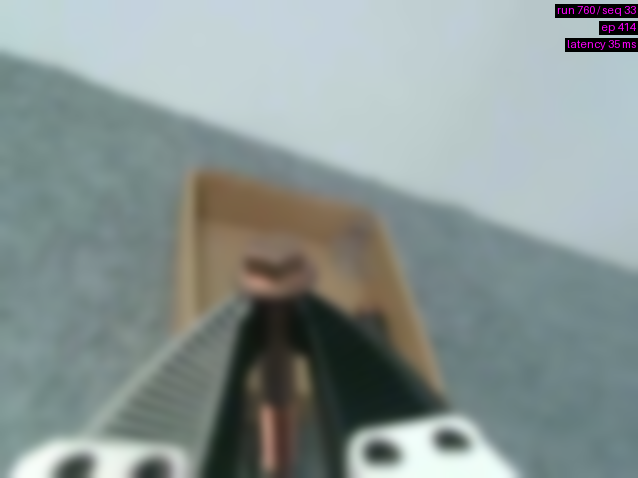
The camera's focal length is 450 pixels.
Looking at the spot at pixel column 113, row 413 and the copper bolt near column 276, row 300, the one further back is the copper bolt near column 276, row 300.
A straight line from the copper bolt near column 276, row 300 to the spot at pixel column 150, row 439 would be four centimetres long.
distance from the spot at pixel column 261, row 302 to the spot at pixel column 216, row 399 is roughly three centimetres
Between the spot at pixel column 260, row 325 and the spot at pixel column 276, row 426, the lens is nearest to the spot at pixel column 260, row 325.
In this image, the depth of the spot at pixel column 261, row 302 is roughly twelve centimetres.
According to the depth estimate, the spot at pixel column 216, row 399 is nine centimetres from the camera.
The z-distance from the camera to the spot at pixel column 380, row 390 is nine centimetres.
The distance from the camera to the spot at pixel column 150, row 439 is eight centimetres.
